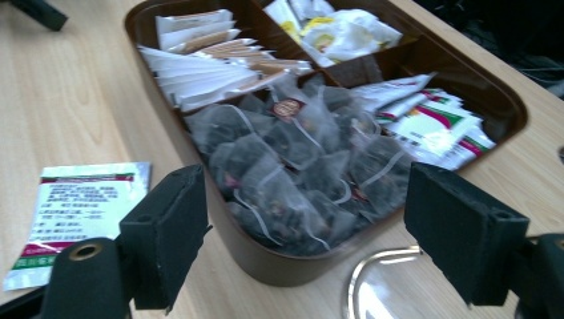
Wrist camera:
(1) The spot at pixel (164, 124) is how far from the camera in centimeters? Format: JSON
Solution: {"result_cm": 23.9}
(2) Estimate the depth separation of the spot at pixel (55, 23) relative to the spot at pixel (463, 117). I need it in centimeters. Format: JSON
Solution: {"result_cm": 6.6}
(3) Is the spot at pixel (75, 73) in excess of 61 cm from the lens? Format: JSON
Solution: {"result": false}
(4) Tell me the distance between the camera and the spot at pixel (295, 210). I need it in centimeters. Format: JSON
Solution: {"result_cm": 15.8}
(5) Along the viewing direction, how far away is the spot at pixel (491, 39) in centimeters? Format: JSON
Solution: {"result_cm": 170.3}
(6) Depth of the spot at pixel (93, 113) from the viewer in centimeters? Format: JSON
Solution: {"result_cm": 24.5}
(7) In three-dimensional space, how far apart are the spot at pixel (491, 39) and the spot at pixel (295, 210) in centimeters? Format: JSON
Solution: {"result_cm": 211.5}
